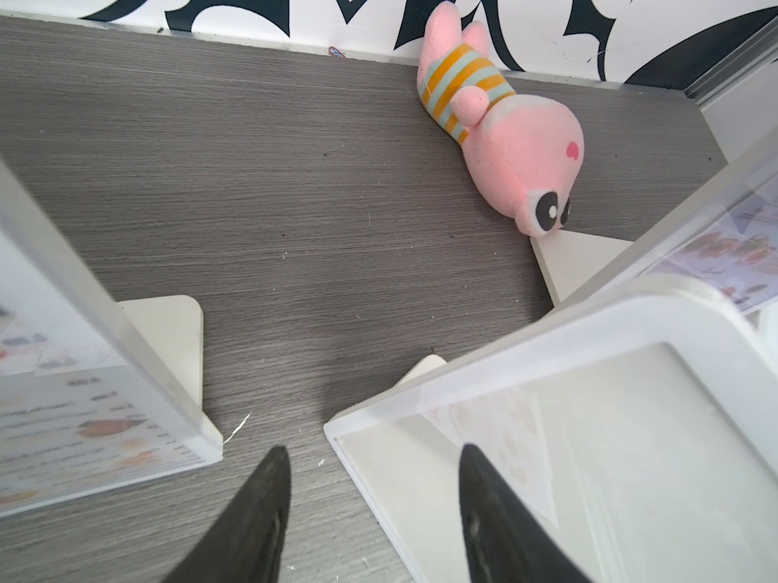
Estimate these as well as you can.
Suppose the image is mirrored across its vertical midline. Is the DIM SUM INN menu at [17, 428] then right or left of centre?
Right

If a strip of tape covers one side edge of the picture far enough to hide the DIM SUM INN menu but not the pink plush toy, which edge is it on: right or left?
Left

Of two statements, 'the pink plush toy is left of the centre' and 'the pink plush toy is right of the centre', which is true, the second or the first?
The second

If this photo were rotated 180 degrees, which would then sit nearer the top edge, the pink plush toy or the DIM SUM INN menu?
The DIM SUM INN menu

